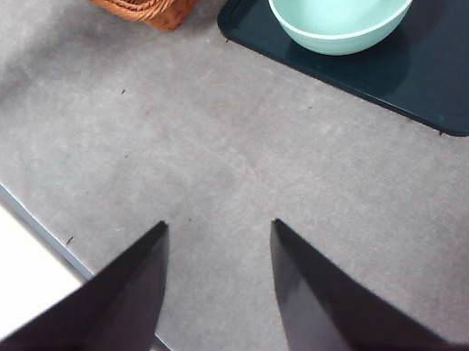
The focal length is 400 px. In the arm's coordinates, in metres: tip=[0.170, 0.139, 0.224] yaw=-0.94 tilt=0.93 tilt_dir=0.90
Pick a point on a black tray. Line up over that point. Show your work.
Black tray: pixel (433, 72)
Where the gripper would land: (312, 311)
Error right in the picture ≈ 0.118 m
Error up in the picture ≈ 0.177 m
Picture right, in the arm's axes = (cos(yaw), sin(yaw)) = (cos(-0.94), sin(-0.94)) = (0.590, -0.808)
Picture up, in the arm's axes = (-sin(yaw), cos(yaw)) = (0.808, 0.590)
Move = error right × picture right + error up × picture up = 0.118 × (0.590, -0.808) + 0.177 × (0.808, 0.590) = (0.213, 0.009) m
Goal = tip + move = (0.170, 0.139) + (0.213, 0.009) = (0.383, 0.148) m
Length of the move = √(0.213² + 0.009²) = 0.213 m
Lined up before moving (within 0.02 m)? 0.213 ≥ 0.02, so no
